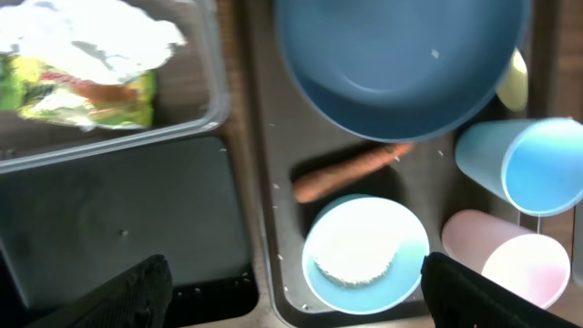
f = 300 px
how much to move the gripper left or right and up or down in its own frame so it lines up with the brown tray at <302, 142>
Right by 1.0 cm / down by 3.9 cm.
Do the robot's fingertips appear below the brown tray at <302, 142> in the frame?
Yes.
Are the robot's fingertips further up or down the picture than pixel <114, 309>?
Up.
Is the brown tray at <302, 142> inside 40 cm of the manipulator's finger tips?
Yes.
